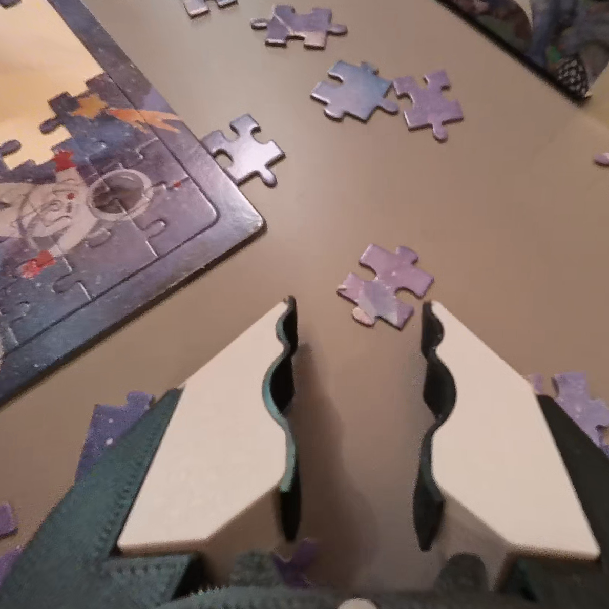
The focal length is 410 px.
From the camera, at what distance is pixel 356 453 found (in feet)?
0.475

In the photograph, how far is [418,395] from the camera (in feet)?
0.490

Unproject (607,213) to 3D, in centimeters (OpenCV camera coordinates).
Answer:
(13.3, -4.0, 16.8)

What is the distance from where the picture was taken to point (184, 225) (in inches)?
7.60

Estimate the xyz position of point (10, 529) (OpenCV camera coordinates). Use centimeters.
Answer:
(-10.0, 7.9, 15.2)

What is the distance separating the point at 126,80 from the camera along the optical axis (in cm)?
23.2

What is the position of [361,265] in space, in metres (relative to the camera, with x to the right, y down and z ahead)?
(0.025, -0.015, 0.174)

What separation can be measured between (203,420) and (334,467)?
0.074 metres

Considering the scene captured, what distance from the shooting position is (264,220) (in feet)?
0.619

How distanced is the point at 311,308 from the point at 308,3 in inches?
6.98

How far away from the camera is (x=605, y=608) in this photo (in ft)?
0.153

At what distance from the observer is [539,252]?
0.165 meters

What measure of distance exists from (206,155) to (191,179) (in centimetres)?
1.4

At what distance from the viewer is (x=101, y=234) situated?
0.196 meters

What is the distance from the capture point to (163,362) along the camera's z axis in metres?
0.170
